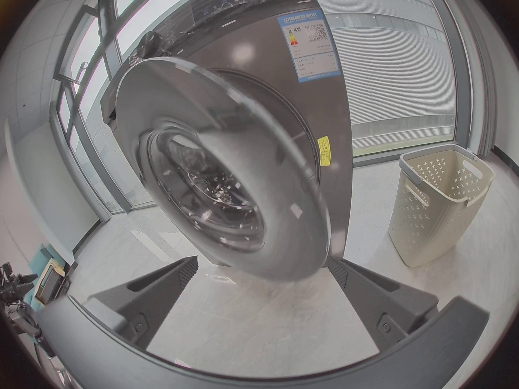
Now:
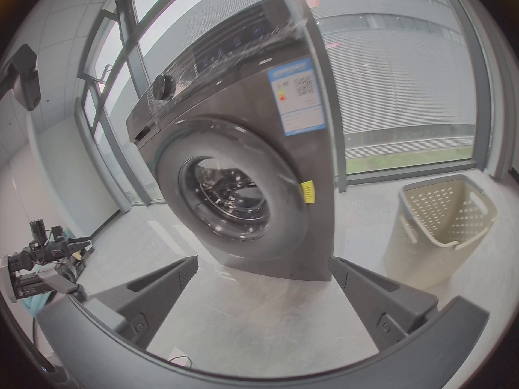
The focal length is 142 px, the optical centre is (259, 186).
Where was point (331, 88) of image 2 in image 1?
hidden
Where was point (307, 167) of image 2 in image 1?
[321, 121]
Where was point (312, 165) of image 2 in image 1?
[328, 118]
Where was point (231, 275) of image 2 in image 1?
[226, 276]
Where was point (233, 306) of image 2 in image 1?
[236, 309]
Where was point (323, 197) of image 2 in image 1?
[340, 158]
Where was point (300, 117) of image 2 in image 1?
[314, 62]
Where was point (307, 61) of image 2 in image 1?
[319, 11]
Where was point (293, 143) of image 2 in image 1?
[306, 92]
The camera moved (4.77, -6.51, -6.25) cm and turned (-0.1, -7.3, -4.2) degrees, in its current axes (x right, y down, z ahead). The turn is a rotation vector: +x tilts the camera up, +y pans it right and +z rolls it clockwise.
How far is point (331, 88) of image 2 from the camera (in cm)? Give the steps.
In image 1: hidden, so can't triangulate
Depth ≈ 62.0 cm
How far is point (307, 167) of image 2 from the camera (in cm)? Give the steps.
In image 1: (321, 121)
Lens distortion: too large to triangulate
Depth ≈ 25.4 cm
